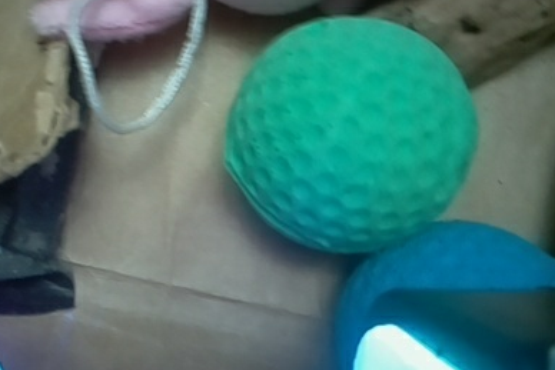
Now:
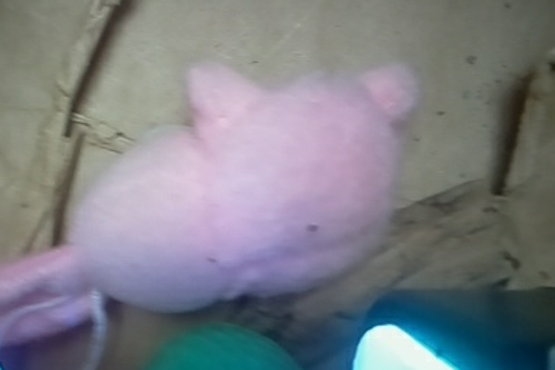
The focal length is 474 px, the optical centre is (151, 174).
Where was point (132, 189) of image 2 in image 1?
out of view
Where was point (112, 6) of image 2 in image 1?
out of view
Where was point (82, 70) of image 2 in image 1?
out of view
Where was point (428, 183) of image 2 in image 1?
out of view
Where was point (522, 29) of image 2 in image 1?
out of view
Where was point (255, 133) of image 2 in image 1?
out of view
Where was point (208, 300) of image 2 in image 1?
out of view
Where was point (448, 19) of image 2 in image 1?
out of view
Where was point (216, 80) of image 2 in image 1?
out of view
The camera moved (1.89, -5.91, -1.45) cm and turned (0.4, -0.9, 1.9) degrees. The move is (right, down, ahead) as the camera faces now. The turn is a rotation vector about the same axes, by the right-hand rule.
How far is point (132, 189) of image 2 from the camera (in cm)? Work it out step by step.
Match in image 1: out of view, so can't triangulate
Depth by eye ≈ 8.2 cm
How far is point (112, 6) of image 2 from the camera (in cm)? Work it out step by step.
Match in image 1: out of view, so can't triangulate
Depth by eye ≈ 11.1 cm
